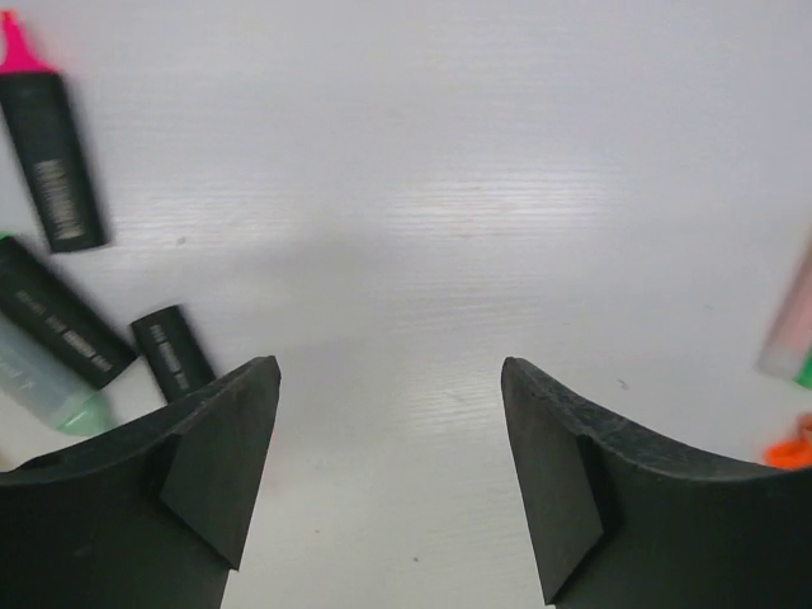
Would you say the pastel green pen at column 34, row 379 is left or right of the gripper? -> Left for the pastel green pen at column 34, row 379.
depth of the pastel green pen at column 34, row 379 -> I'd estimate 21.4 centimetres.
